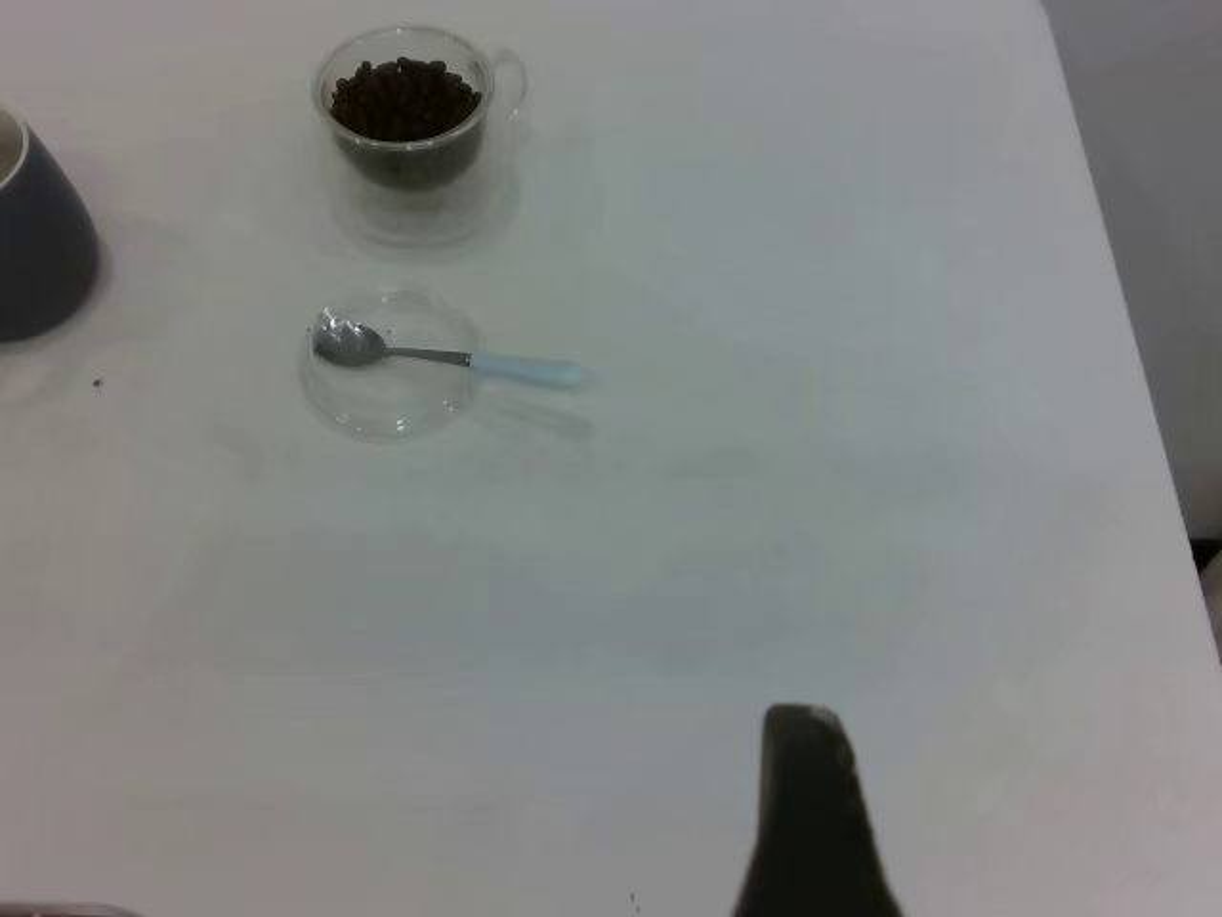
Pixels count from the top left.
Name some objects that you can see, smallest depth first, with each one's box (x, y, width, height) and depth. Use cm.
1. dark gray cup: [0, 109, 99, 233], 53.7 cm
2. clear glass saucer: [302, 288, 175, 151], 55.5 cm
3. spoon with blue handle: [311, 315, 279, 75], 56.8 cm
4. clear glass cup: [313, 25, 214, 216], 58.5 cm
5. clear glass saucer: [332, 168, 166, 80], 61.7 cm

